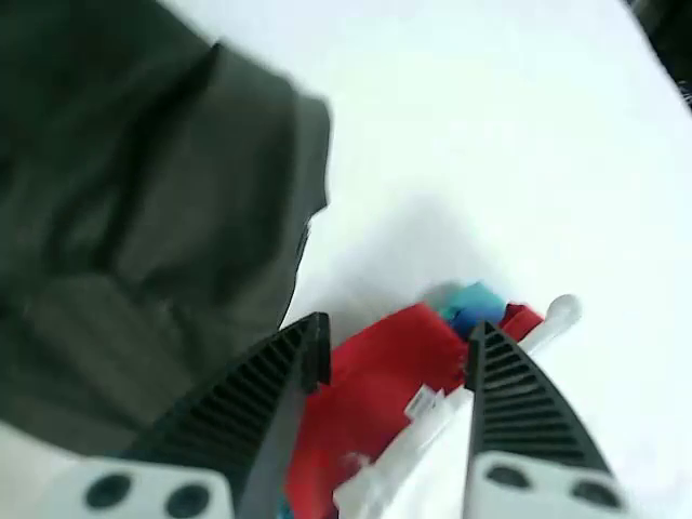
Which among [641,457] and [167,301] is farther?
[641,457]

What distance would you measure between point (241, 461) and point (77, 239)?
17.8 cm

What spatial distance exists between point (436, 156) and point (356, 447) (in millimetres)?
175

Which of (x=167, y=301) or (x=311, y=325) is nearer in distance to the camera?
(x=311, y=325)

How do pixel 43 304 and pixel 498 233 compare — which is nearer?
pixel 43 304

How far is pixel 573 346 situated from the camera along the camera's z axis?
331 mm

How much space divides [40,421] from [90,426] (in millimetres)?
20

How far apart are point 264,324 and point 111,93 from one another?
131mm

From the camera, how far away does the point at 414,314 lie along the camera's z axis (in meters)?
0.245

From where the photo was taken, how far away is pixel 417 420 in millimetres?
197

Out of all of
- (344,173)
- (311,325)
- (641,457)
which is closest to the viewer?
(311,325)

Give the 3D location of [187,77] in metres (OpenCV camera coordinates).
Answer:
(-0.083, -0.090, 0.242)

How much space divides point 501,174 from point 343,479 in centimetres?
20.9

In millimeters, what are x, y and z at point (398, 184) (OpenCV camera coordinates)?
(25, -45, 288)

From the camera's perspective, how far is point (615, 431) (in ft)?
1.119

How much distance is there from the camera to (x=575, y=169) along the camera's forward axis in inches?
13.42

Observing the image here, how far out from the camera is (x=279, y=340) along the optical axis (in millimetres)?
121

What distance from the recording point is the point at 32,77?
0.218 m

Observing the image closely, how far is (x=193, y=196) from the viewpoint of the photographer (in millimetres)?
238

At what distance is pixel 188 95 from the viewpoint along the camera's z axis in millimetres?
240

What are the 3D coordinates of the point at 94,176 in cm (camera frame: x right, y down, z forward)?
(-12.1, -3.8, 22.6)

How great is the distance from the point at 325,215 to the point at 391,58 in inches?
4.10

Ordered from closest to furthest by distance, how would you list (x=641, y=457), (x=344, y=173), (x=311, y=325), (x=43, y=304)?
(x=311, y=325) → (x=43, y=304) → (x=344, y=173) → (x=641, y=457)
